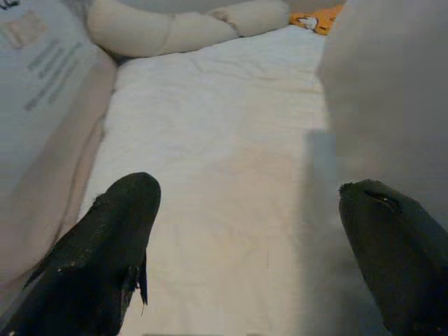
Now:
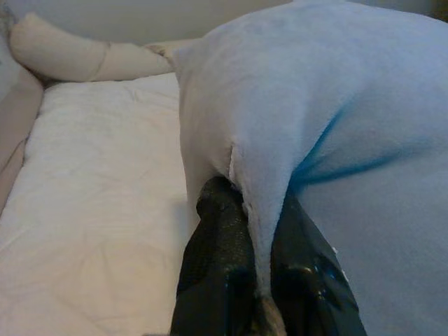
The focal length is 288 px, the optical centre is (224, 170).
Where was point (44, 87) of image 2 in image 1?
[117, 65]
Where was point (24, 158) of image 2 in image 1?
[103, 133]
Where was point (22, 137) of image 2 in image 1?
[101, 113]
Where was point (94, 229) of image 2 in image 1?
[166, 200]
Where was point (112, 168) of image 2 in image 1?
[181, 140]
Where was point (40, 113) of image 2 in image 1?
[114, 90]
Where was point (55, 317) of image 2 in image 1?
hidden
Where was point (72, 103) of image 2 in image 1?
[142, 78]
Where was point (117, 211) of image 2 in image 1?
[187, 183]
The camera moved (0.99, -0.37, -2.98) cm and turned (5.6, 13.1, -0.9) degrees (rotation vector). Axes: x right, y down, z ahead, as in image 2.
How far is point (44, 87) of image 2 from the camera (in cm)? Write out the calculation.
Match in image 1: (117, 65)
Lens distortion: small
With the camera's turn undone = (117, 65) rotated by (-5.6, -13.1, 0.9) degrees = (40, 83)
Parallax in x = 40 - 44 = -4 px, too small to triangulate
Depth ≈ 94.7 cm
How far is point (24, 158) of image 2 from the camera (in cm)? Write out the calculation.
Match in image 1: (103, 133)
Lens distortion: small
With the camera's turn undone = (103, 133) rotated by (-5.6, -13.1, 0.9) degrees = (18, 156)
Parallax in x = 18 - 24 = -6 px, too small to triangulate
Depth ≈ 59.1 cm
